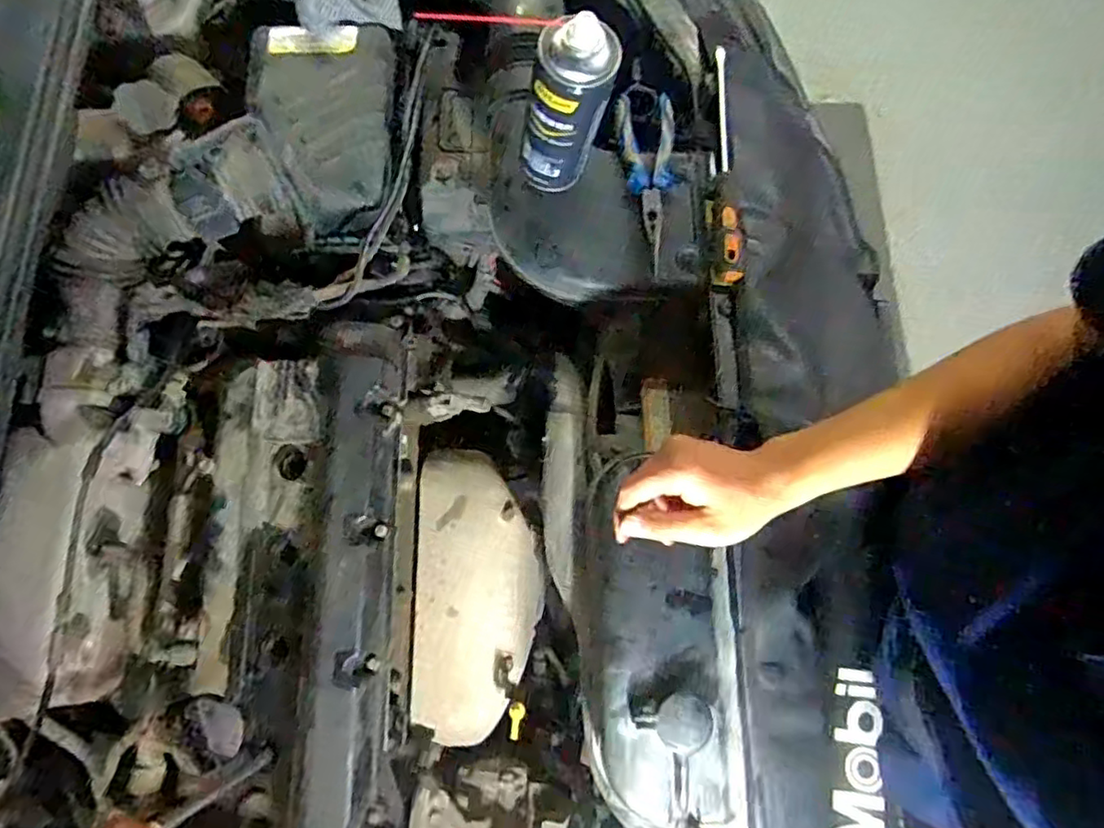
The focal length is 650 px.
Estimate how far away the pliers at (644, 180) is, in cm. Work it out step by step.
Opposite edges: (655, 94), (655, 278)
True size across the line of sight: about 18.2 cm
Apparent size = 278 - 94 = 184 px
Distance from the camera = focal length * true size / apparent size = 650 * 18.2 / 184 = 64.3 cm
